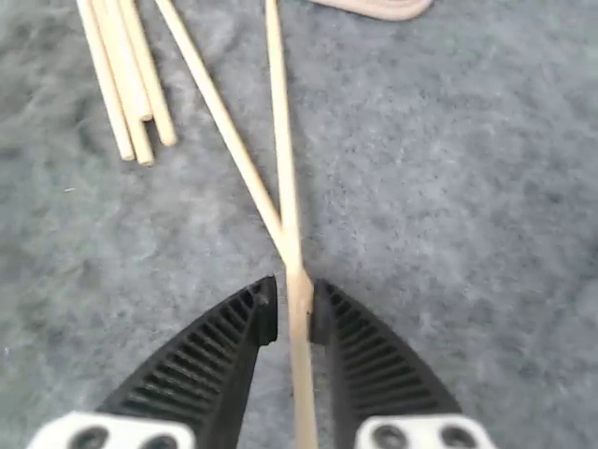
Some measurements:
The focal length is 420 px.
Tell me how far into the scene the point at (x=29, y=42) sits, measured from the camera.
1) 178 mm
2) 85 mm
1
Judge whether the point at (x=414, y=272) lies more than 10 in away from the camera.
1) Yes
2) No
2
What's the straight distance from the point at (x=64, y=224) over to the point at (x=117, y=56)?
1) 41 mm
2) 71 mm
2
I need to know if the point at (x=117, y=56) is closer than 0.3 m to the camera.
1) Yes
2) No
1
